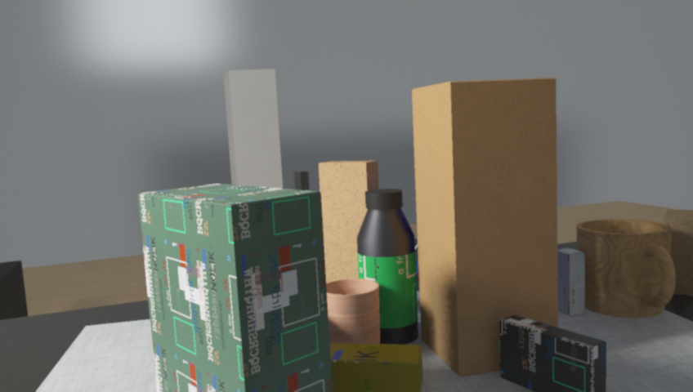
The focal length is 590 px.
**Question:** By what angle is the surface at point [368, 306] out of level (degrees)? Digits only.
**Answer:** 89

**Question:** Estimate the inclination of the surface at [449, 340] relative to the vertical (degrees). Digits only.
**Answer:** 0

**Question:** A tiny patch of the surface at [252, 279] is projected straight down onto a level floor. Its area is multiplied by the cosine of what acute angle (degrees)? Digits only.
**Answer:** 90

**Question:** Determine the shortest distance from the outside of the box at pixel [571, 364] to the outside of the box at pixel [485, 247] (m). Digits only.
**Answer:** 0.005

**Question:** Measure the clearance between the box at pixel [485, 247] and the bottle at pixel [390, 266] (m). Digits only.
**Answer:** 0.005

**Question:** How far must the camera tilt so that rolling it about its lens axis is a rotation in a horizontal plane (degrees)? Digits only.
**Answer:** 83

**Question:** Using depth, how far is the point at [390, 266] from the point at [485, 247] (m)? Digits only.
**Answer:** 0.087

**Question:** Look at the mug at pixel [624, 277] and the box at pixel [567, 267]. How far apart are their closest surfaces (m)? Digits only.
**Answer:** 0.006

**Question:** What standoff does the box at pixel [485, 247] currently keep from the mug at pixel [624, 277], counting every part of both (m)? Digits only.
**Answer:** 0.085

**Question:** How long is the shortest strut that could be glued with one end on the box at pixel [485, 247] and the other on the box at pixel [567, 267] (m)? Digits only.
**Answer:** 0.064

